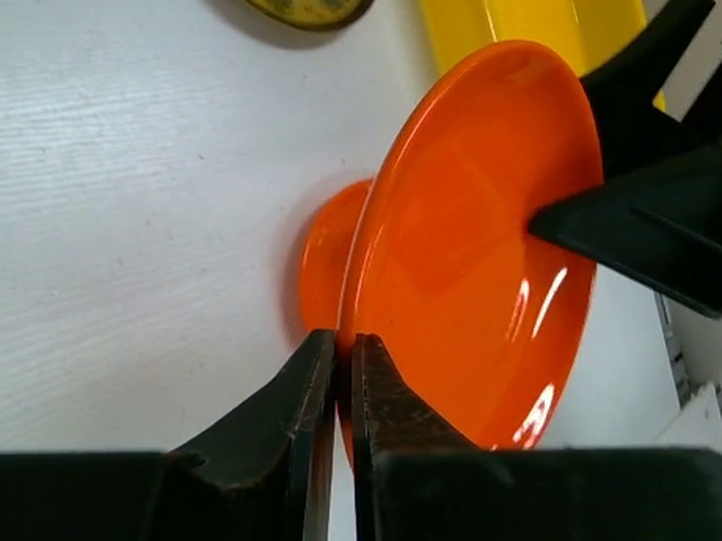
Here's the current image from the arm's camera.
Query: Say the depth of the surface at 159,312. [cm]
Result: 31.6 centimeters.
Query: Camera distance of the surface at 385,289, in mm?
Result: 162 millimeters.
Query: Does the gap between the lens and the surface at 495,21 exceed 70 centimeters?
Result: No.
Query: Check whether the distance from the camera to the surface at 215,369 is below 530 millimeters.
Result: Yes.
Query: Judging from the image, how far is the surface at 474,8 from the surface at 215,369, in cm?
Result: 29.8 centimeters.
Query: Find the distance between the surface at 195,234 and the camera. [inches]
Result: 13.1 inches.
